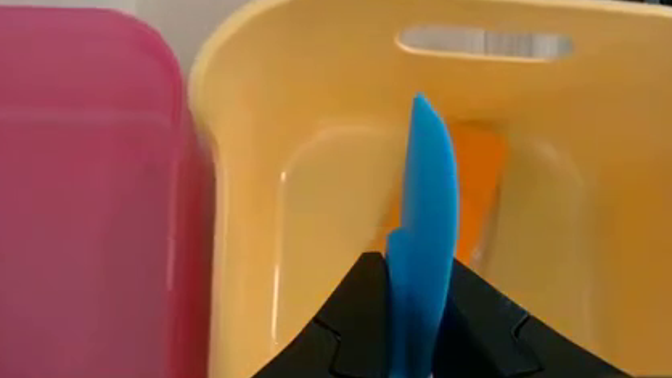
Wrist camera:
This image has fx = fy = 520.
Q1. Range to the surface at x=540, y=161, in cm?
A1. 18.1

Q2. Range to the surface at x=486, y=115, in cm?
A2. 17.1

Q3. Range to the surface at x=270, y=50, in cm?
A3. 12.6

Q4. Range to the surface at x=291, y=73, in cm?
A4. 14.3

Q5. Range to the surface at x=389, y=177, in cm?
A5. 18.4

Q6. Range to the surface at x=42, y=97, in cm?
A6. 18.4

